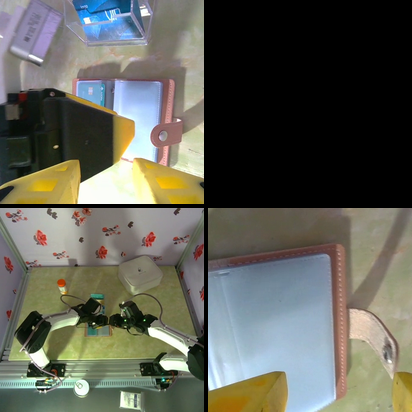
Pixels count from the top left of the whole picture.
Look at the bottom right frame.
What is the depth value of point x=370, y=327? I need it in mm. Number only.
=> 138
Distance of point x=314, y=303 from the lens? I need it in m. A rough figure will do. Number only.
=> 0.12
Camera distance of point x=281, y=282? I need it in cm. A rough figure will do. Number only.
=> 10
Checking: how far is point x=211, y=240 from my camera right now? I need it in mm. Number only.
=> 96
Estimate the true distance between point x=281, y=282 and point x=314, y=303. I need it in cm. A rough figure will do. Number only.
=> 2
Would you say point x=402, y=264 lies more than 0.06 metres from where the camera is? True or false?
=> True.
